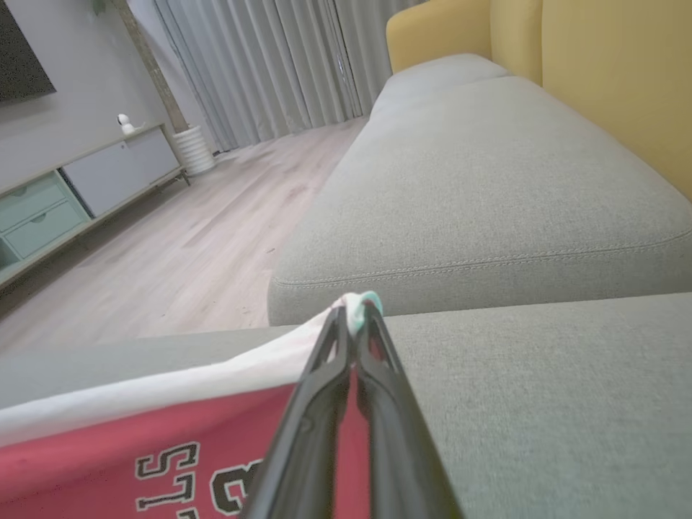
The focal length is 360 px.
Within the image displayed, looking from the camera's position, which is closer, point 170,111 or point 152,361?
point 152,361

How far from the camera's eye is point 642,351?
210 mm

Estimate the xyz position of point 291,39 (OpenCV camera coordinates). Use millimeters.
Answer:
(-475, -1921, 3241)

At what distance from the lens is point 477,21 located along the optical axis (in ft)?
7.10

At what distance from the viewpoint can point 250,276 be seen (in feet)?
4.22

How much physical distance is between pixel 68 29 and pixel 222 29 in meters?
1.24

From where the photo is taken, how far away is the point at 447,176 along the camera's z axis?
54.8 cm

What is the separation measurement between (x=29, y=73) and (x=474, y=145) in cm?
274.6

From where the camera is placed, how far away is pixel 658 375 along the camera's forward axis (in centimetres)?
19.1

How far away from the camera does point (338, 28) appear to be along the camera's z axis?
3.13 meters

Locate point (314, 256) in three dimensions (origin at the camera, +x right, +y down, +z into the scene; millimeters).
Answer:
(-44, -3, 501)

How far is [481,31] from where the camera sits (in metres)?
2.18

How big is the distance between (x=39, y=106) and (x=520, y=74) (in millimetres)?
2750

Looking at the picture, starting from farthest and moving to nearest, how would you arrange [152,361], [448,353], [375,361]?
1. [152,361]
2. [448,353]
3. [375,361]

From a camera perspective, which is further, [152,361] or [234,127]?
[234,127]

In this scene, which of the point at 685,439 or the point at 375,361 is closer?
the point at 375,361

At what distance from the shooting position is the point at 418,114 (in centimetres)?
97.4

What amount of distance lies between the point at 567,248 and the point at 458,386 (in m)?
0.25

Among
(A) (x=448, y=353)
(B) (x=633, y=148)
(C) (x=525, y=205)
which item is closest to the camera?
(A) (x=448, y=353)

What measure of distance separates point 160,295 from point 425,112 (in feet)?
3.72

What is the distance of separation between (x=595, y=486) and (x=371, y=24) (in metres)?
3.57

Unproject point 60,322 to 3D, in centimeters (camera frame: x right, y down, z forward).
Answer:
(-117.0, 25.7, 142.3)

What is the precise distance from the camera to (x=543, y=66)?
46.07 inches
